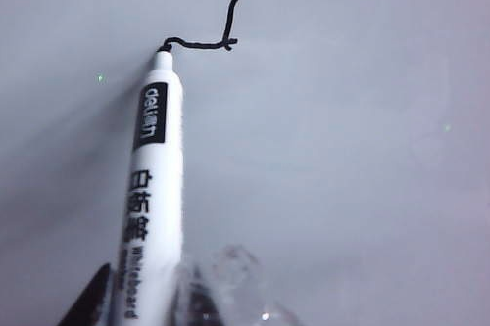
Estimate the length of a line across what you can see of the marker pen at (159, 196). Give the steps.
Real span: about 1.3 cm
Edge pixels: (127, 192), (182, 199)
Span in pixels = sqrt((182 - 127)^2 + (199 - 192)^2) = 55 px
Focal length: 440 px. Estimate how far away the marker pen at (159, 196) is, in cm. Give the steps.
Distance = focal length * real span / span in pixels = 440 * 1.3 / 55 = 10.4 cm
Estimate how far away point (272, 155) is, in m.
0.167
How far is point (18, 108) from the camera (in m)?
0.184
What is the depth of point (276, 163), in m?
0.168
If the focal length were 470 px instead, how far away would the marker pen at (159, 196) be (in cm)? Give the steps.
Distance = focal length * real span / span in pixels = 470 * 1.3 / 55 = 11.1 cm
